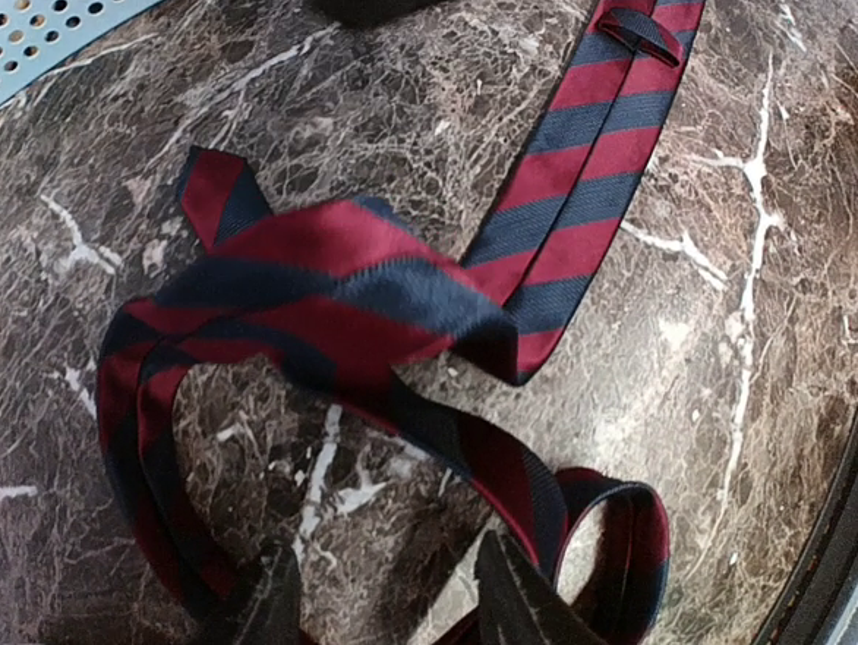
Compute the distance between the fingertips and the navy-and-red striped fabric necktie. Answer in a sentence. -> The gap is 5.8 centimetres.
